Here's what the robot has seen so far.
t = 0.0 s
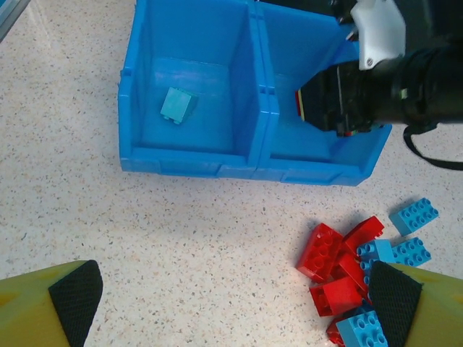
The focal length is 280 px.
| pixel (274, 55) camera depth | 18.0in |
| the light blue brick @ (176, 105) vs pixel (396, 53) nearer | pixel (396, 53) |
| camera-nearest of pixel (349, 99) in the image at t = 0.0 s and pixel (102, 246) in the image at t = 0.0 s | pixel (349, 99) in the image at t = 0.0 s |
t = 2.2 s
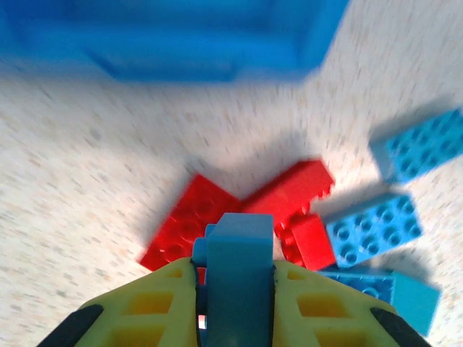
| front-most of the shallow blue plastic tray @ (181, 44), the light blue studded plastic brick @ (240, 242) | the light blue studded plastic brick |
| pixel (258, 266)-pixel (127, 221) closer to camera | pixel (258, 266) |
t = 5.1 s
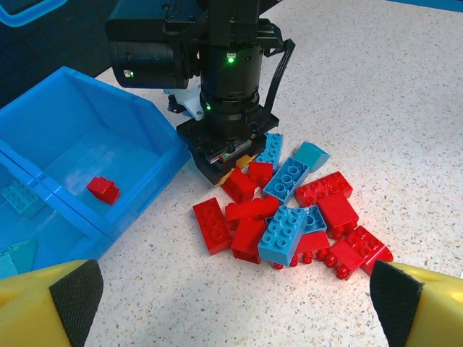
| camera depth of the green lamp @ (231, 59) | 9.0in |
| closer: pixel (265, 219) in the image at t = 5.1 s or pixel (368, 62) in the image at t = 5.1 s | pixel (265, 219) in the image at t = 5.1 s |
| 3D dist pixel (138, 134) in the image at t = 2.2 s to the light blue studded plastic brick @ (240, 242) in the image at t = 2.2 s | 5.2in |
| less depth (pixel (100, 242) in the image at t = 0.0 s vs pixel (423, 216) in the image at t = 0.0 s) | pixel (100, 242) in the image at t = 0.0 s |
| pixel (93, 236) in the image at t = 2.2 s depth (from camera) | 7.2in |
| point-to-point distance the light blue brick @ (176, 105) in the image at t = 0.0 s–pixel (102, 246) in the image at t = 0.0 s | 7.7in |
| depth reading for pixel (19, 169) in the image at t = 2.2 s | 7.0in |
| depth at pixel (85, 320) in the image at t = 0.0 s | 3.3in |
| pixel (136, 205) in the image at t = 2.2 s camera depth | 7.3in |
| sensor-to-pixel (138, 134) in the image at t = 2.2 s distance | 7.3in |
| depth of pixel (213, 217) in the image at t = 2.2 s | 6.7in |
